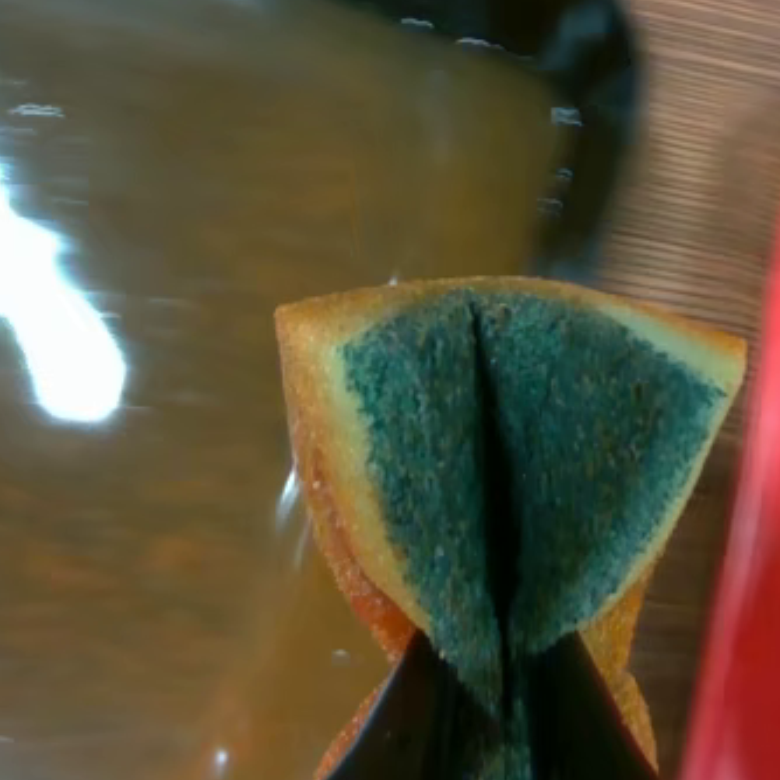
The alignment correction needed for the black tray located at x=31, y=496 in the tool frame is 11cm to the left and 3cm down.
